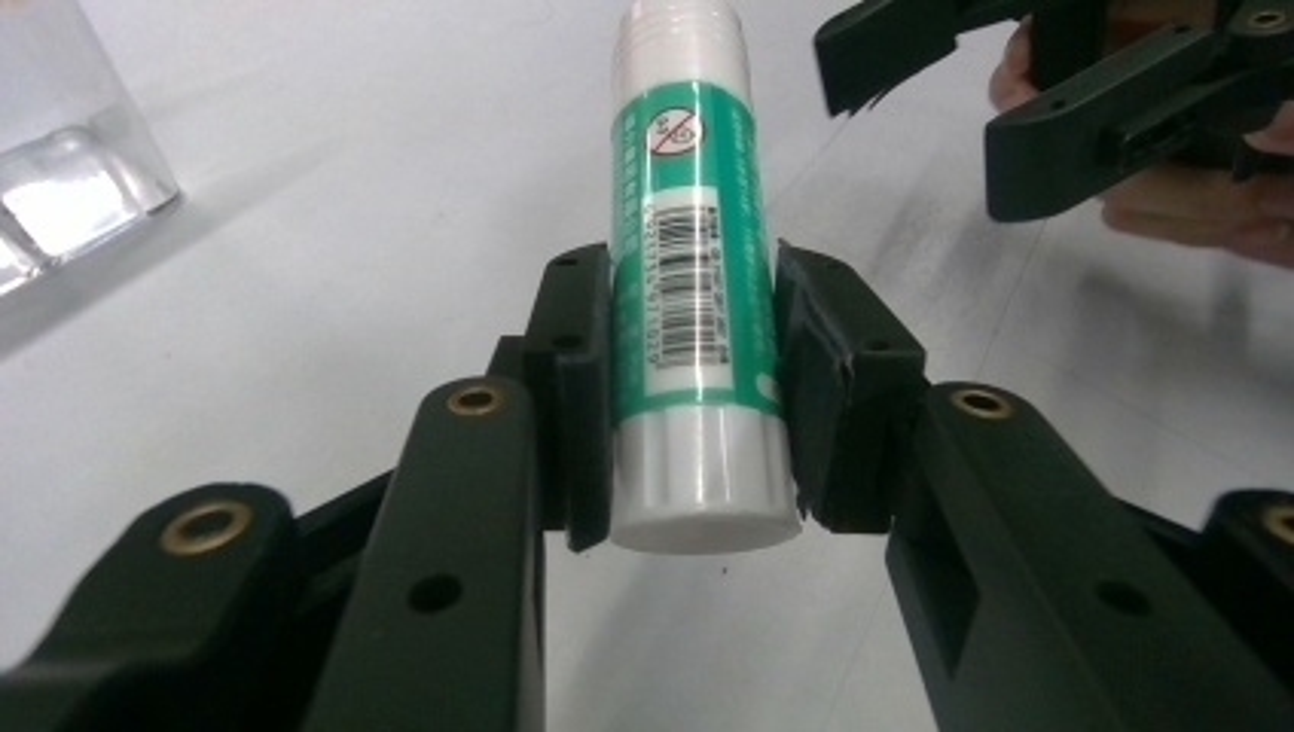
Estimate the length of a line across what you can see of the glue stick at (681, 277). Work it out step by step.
True size ≈ 2.1 cm
Opposite edges: (614, 277), (767, 277)
Apparent size = 767 - 614 = 153 px
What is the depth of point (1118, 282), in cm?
25.8
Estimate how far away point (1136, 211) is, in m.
0.205
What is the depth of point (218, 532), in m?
0.055
